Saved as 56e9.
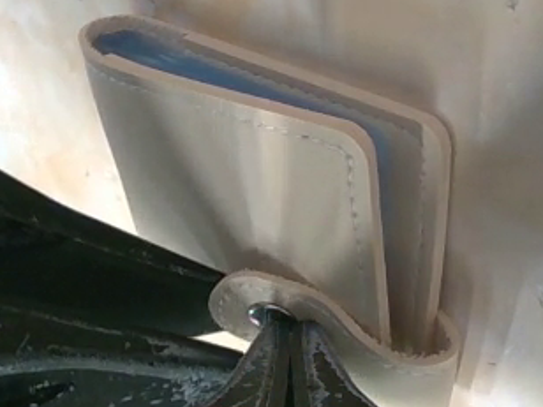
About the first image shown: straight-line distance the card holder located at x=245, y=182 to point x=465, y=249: 4cm.
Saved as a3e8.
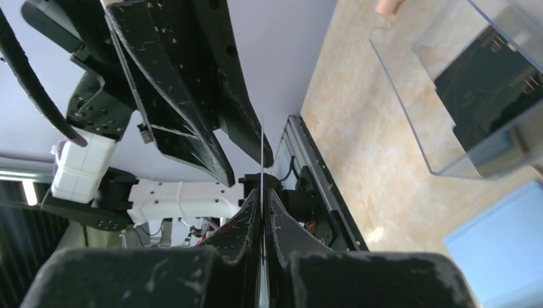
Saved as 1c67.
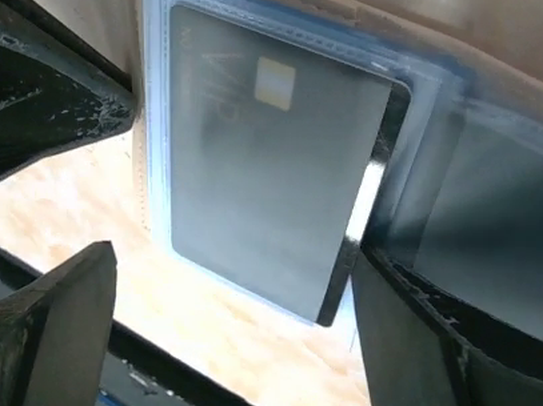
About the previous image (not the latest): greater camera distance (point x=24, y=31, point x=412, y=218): Point x=24, y=31.
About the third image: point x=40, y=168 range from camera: 22cm.
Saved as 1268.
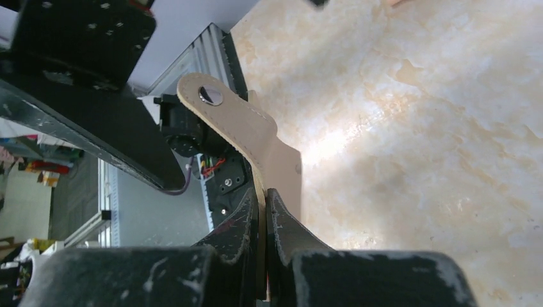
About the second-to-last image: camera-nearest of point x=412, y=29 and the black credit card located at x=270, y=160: Point x=412, y=29.
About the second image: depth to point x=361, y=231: 40cm.
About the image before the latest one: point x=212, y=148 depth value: 16cm.
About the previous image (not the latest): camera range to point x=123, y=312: 27cm.
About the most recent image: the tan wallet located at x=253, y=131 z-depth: 14cm.
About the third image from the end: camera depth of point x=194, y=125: 16cm.
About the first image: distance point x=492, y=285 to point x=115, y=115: 8cm.
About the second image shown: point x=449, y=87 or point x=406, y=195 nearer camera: Point x=449, y=87.
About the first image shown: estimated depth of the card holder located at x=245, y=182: 13cm.
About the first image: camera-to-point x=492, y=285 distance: 13cm.
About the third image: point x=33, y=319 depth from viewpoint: 9cm.
